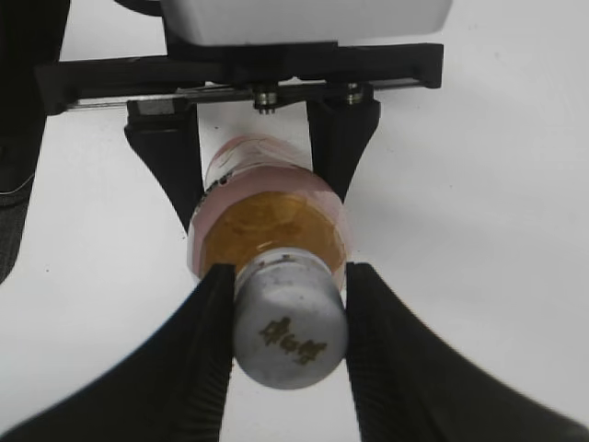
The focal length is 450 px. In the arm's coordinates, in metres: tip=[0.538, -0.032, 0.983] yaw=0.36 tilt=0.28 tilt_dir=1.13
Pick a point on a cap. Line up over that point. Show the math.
Cap: at (292, 332)
Where the gripper would land: (292, 298)
Offset right in the image: about -0.004 m
Offset up in the image: about 0.000 m
Image right, in the arm's axes = (cos(yaw), sin(yaw)) = (cos(0.36), sin(0.36)) = (0.936, 0.352)
Image up, in the arm's axes = (-sin(yaw), cos(yaw)) = (-0.352, 0.936)
Move = offset right * image right + offset up * image up = -0.004 * (0.936, 0.352) + 0.000 * (-0.352, 0.936) = (-0.004, -0.001) m
New position = tip + move = (0.538, -0.032) + (-0.004, -0.001) = (0.534, -0.033) m
Length of the move = sqrt((-0.004)^2 + (-0.001)^2) = 0.004 m
Lined up before moving (within 0.02 m)? 0.004 < 0.02, so yes
